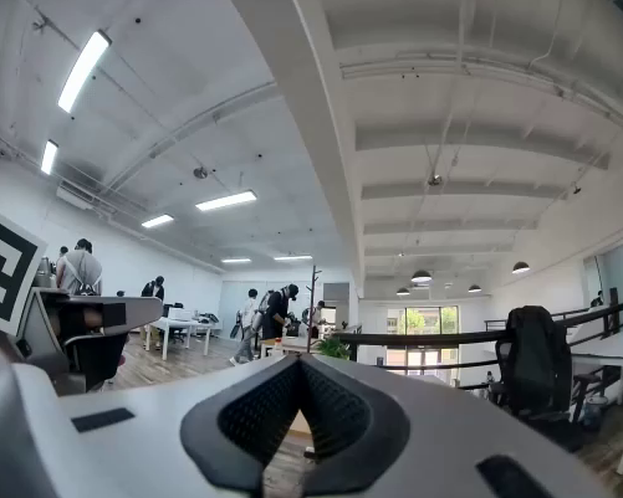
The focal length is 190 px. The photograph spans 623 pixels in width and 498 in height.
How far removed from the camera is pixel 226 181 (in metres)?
3.886

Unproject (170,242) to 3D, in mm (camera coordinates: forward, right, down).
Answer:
(5352, -4677, -287)

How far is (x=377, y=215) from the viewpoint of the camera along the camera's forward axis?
5061 mm

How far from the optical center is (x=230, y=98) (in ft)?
6.525

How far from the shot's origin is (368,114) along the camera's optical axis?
241.3 cm

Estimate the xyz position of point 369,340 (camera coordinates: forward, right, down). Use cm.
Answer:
(131.9, 45.8, 69.9)

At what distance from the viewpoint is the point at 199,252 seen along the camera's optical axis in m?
6.303

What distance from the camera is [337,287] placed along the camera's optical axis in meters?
6.589

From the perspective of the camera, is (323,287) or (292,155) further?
(323,287)

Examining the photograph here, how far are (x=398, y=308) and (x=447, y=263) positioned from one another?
2.655 meters

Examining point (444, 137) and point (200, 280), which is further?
point (200, 280)

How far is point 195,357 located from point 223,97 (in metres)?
4.945

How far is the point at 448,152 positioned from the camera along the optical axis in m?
2.765

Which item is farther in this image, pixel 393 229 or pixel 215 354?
pixel 393 229

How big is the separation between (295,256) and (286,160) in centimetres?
324.3

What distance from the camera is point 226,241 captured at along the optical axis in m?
7.002

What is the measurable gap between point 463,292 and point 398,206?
477.9 cm

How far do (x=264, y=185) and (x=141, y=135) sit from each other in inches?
101.97

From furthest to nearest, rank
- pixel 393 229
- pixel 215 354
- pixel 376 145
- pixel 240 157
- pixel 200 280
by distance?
pixel 200 280 → pixel 393 229 → pixel 215 354 → pixel 240 157 → pixel 376 145

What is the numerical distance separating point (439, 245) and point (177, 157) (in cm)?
777.8

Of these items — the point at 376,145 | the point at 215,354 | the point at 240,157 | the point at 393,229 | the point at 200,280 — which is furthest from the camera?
the point at 200,280

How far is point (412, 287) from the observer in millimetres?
6590

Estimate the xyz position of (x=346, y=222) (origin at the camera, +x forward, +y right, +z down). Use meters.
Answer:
(2.106, 0.392, -0.295)
